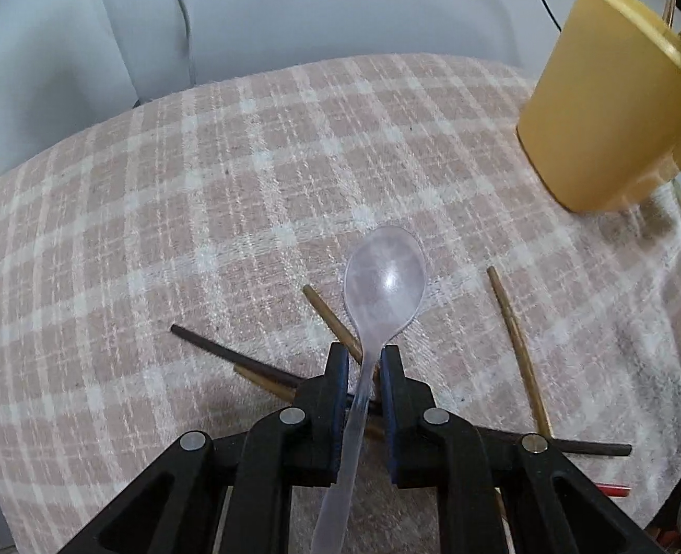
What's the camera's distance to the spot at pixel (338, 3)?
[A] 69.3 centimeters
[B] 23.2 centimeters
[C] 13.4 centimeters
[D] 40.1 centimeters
B
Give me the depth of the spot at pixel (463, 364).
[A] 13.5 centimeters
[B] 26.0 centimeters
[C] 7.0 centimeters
A
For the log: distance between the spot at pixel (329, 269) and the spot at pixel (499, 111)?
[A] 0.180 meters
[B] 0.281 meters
A
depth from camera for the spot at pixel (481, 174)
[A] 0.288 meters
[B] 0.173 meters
B
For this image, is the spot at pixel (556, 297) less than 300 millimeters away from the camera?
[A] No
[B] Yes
B
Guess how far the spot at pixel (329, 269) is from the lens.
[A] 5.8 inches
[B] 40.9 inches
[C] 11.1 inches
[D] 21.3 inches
A
